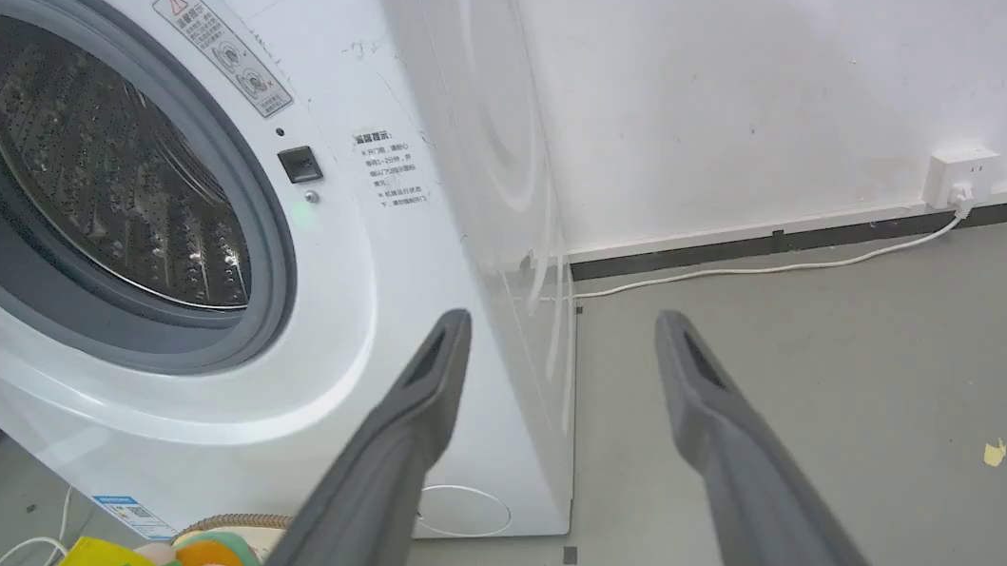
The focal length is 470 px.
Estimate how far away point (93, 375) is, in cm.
45.1
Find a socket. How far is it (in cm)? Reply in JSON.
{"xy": [967, 164], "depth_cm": 74.3}
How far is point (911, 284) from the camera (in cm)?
74.9
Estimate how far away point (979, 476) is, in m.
0.50
